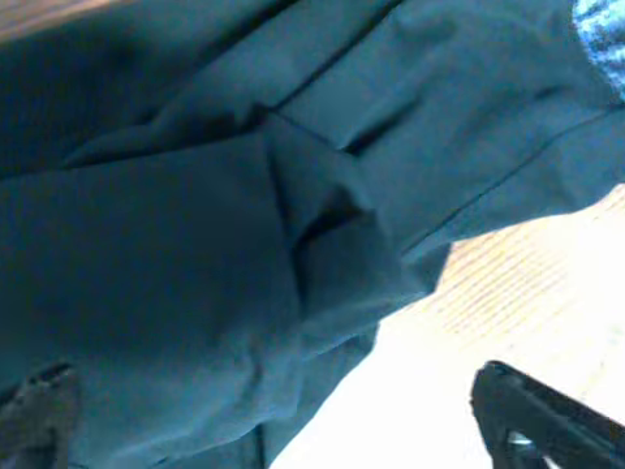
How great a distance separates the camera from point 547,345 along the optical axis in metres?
0.241

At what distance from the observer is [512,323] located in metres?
0.234

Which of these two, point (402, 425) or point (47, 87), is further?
point (402, 425)

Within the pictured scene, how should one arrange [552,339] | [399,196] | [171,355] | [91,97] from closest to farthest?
1. [171,355]
2. [91,97]
3. [399,196]
4. [552,339]

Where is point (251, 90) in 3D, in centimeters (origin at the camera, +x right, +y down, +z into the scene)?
(-2.6, -6.1, 17.7)

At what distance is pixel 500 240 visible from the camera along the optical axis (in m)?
0.234

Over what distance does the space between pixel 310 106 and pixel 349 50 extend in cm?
3.1

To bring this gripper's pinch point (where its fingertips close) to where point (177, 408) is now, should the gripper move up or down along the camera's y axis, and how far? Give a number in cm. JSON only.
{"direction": "down", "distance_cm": 2.8}

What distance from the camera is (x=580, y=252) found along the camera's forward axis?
25.0 centimetres

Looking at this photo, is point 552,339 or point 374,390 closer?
point 374,390

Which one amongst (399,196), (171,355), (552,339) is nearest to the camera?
(171,355)

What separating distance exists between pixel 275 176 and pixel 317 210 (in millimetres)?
22

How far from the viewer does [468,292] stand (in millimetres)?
226

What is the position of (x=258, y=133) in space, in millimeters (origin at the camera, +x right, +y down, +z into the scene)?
(-22, -41, 172)

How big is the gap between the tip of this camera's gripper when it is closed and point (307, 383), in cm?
9.7

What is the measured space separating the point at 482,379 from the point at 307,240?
9.3cm

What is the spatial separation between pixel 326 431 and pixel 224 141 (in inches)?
5.49

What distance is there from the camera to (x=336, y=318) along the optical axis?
0.559ft

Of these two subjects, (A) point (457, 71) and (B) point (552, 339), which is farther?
(B) point (552, 339)

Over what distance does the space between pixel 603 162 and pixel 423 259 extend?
0.100 m

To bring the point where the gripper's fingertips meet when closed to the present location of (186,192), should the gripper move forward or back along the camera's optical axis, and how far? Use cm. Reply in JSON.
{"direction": "forward", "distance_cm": 6.4}

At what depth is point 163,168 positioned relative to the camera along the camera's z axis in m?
0.158

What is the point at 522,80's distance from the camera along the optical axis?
8.47 inches

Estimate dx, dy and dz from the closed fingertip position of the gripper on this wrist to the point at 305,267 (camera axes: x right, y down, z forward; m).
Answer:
(0.005, -0.021, 0.076)

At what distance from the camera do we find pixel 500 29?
21.1 centimetres

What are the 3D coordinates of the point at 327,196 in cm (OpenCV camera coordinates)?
(0.6, -1.6, 17.4)

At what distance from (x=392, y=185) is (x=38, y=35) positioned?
16.2cm
